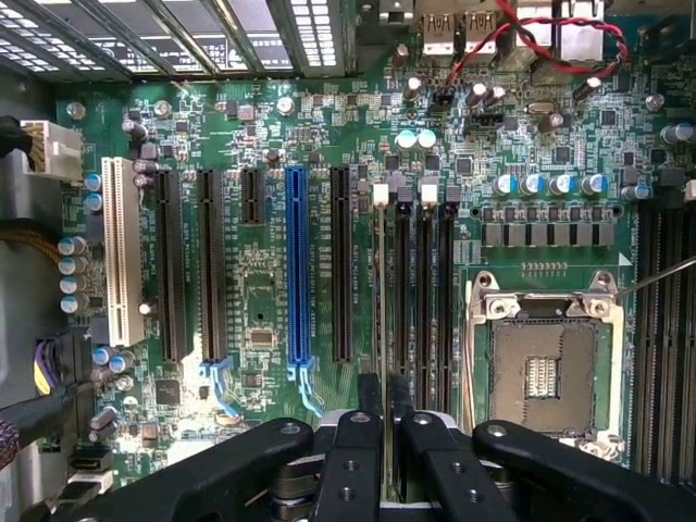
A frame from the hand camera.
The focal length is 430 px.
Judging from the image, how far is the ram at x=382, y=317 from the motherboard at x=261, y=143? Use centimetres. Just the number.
9.9
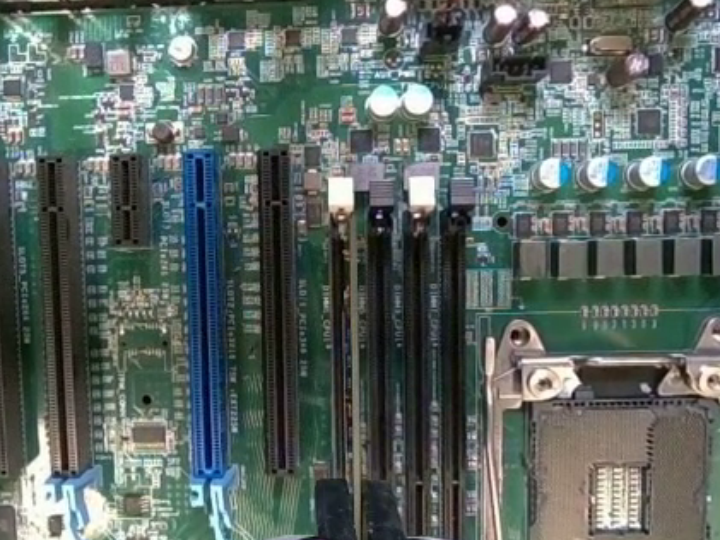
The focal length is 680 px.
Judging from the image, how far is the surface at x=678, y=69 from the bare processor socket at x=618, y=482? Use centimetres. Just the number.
11.6
